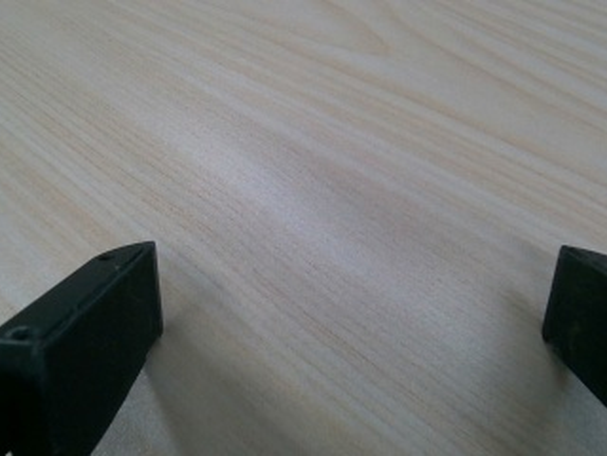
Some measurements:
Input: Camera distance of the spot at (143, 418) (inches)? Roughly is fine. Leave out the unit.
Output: 4
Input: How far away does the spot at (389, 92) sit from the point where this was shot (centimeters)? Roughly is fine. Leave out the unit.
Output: 13
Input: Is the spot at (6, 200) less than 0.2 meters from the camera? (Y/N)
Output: Y.
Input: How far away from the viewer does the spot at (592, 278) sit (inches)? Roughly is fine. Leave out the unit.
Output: 3
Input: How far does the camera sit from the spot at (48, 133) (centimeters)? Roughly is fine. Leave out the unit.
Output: 13
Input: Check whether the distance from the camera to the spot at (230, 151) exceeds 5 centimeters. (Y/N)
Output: Y.
